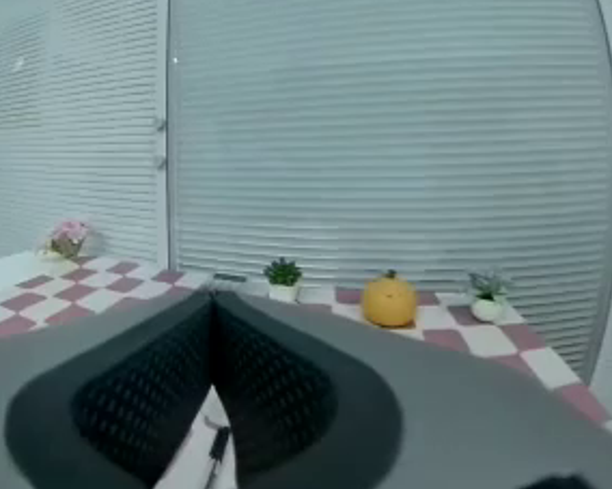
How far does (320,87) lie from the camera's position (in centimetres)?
65.7

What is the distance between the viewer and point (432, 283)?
740mm

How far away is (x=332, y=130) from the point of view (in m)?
0.68

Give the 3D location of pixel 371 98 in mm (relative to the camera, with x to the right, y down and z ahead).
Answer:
(150, -298, 653)

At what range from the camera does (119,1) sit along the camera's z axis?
633 millimetres

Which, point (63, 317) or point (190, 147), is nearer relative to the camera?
point (63, 317)

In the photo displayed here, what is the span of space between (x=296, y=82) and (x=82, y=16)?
28.18 inches

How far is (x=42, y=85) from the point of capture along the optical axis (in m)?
0.72

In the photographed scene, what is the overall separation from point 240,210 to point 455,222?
18.50 inches

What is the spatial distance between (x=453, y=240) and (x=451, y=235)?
0.034 feet

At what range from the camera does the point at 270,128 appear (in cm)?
69.3

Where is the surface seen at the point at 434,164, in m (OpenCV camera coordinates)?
(0.271, -0.153, 0.676)

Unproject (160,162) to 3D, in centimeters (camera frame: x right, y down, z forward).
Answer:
(-34.7, -18.6, 71.5)

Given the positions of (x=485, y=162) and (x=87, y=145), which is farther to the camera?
(x=87, y=145)

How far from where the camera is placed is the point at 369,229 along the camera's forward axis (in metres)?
0.73

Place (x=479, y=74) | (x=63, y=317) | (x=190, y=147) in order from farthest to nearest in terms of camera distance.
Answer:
(x=190, y=147)
(x=479, y=74)
(x=63, y=317)

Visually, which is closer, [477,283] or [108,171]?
[477,283]

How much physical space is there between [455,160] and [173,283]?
0.66 meters

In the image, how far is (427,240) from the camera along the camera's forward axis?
28.28 inches

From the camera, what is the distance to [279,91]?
66.9 centimetres

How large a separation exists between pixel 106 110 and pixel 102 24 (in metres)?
0.27

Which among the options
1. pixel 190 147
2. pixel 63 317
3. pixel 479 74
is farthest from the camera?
pixel 190 147

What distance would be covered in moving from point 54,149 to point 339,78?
85.3 cm
